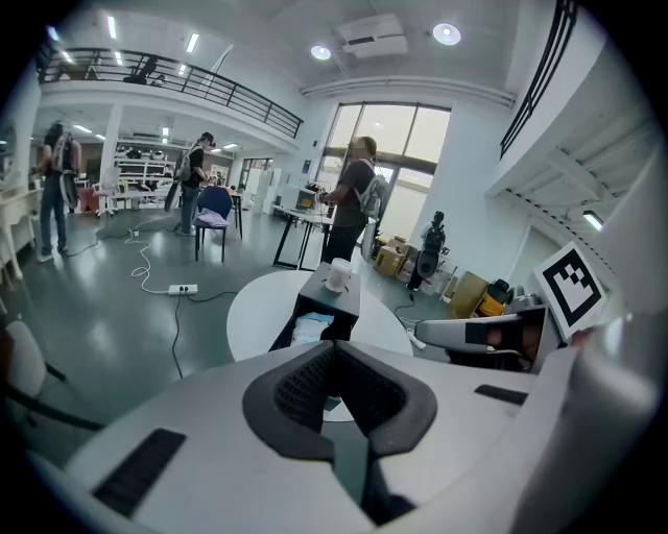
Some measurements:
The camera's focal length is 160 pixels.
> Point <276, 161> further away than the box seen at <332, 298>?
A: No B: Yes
B: Yes
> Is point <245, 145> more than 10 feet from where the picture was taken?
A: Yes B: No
A: Yes
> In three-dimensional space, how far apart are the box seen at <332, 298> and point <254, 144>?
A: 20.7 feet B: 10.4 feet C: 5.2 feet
A: 20.7 feet
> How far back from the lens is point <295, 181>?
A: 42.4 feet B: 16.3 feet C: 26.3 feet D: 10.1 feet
B: 16.3 feet
